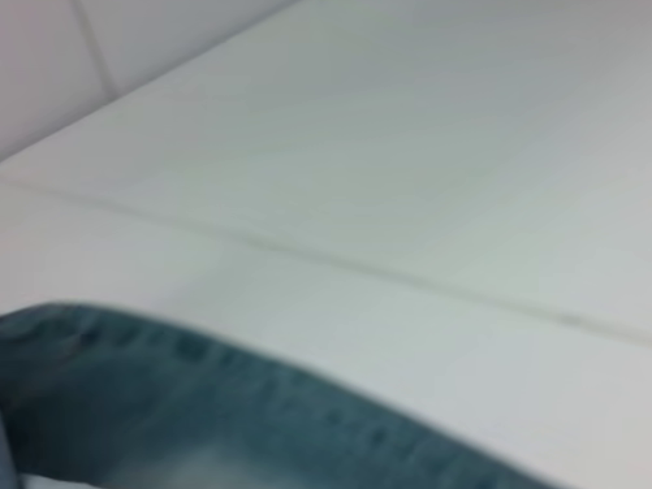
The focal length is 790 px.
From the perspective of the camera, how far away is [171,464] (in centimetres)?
41.2

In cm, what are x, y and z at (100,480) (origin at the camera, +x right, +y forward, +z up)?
(-11.6, 41.4, -12.2)

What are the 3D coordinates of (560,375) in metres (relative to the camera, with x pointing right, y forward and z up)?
(0.121, 0.409, -0.068)

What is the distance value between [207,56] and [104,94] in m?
0.166

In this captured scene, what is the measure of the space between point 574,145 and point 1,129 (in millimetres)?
642

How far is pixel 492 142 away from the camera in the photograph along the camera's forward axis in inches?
26.02

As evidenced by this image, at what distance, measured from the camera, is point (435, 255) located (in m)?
0.533

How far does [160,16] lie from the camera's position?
3.396ft

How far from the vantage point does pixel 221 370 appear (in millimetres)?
461

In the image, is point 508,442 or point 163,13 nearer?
point 508,442

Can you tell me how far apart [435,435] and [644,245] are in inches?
7.84

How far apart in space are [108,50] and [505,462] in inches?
31.36

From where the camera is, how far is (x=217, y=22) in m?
1.102

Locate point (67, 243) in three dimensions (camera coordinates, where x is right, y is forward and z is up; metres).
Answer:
(-0.223, 0.688, 0.001)

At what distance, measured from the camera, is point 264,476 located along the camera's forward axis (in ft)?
1.275

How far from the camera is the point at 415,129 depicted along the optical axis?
2.370 feet

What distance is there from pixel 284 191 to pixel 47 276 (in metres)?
0.204

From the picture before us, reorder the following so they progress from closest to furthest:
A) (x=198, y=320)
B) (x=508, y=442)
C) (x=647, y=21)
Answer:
(x=508, y=442)
(x=198, y=320)
(x=647, y=21)

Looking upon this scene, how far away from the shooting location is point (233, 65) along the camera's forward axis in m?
1.033

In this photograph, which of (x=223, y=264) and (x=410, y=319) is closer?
(x=410, y=319)

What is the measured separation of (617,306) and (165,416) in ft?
0.853

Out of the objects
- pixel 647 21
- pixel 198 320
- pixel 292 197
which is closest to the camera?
pixel 198 320

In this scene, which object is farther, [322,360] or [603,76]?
[603,76]
